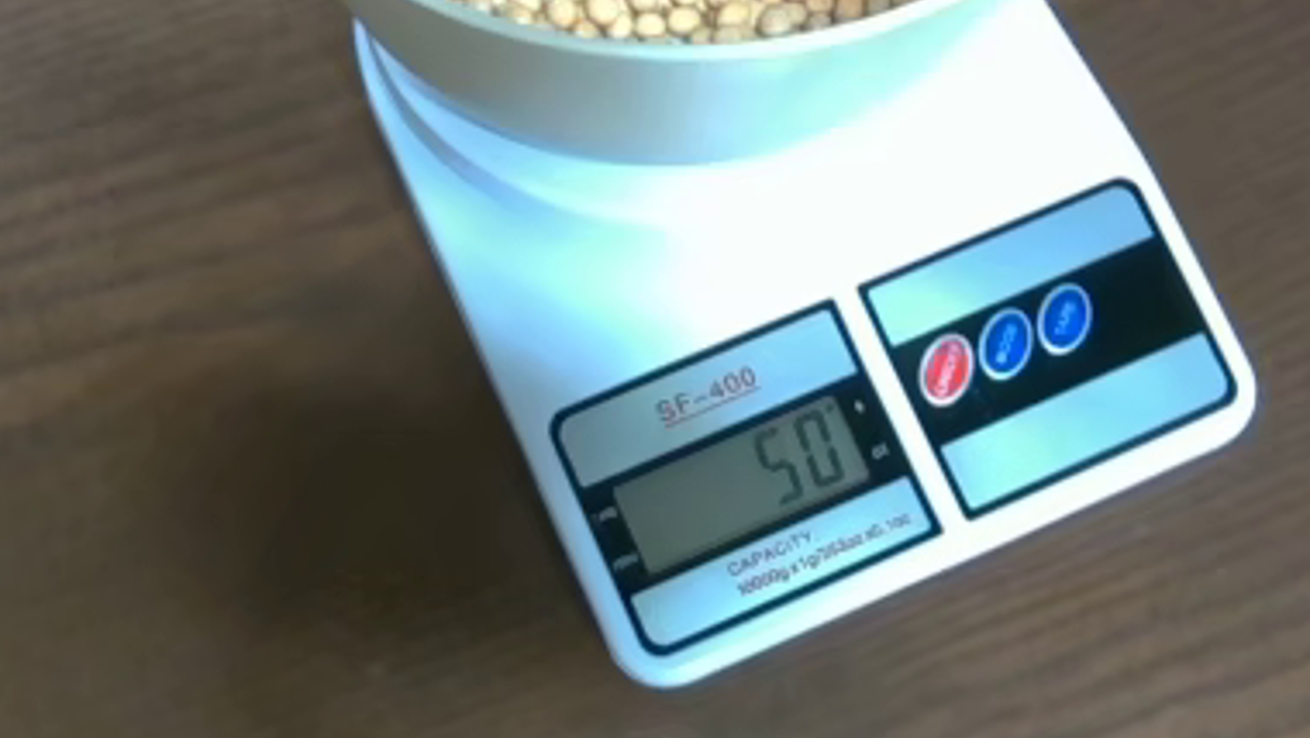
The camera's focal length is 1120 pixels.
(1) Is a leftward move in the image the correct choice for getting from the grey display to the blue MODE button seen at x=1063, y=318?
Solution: no
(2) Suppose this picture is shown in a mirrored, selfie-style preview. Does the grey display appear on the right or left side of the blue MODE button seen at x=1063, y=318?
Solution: right
